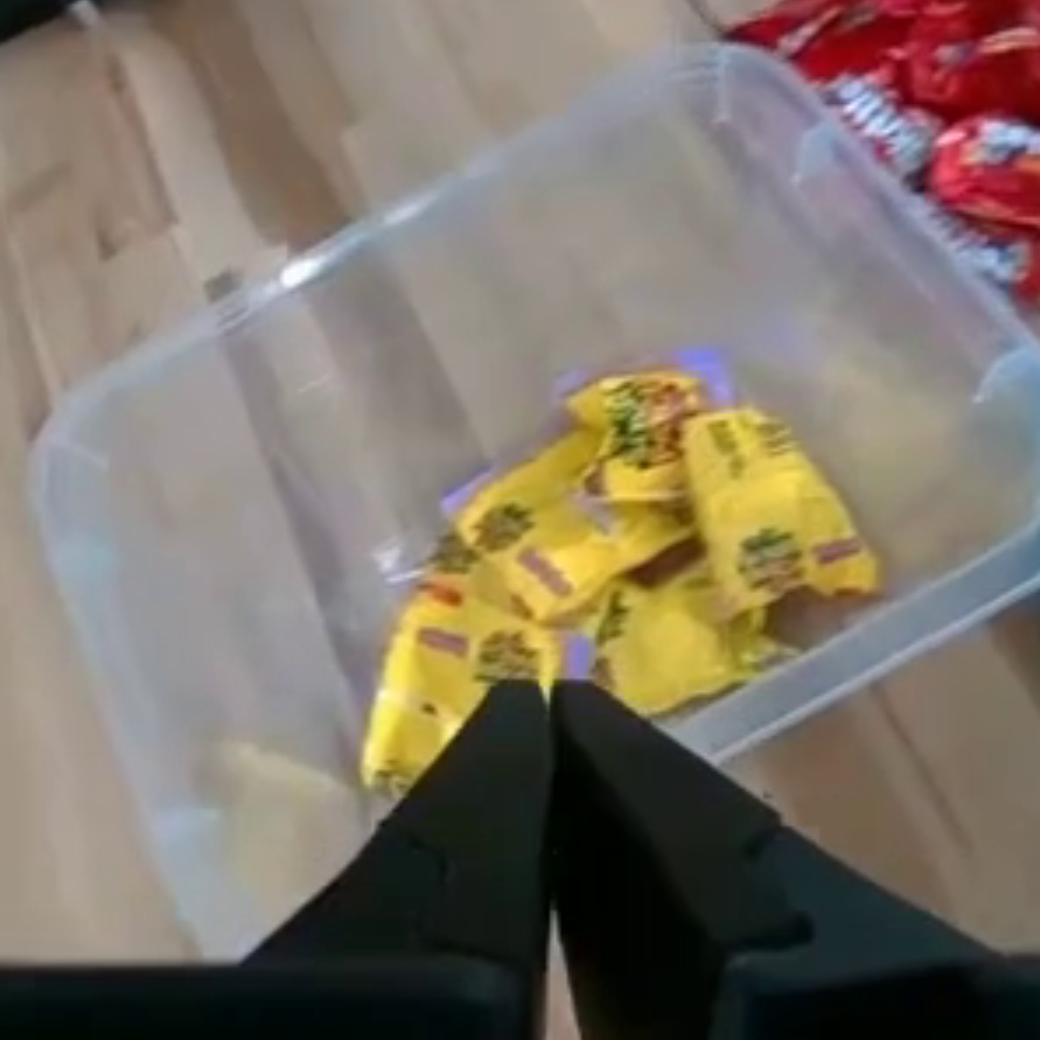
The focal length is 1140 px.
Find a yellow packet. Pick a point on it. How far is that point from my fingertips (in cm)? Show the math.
Where the fingertips would meet: pixel (559, 723), depth ≈ 10.9 cm
Yellow packet: pixel (782, 534), depth ≈ 39.4 cm
Forward = object depth - fingertip depth = 39.4 - 10.9 = 28.5 cm
Right of the fingertips ≈ 10.5 cm
Down from the fingertips ≈ -1.7 cm
Total distance = sqrt(forward^2 + right^2 + down^2) = sqrt(28.5^2 + 10.5^2 + (-1.7)^2) = 30.4 cm
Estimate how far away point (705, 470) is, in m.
0.410
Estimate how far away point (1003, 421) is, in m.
0.285
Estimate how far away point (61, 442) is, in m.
0.340
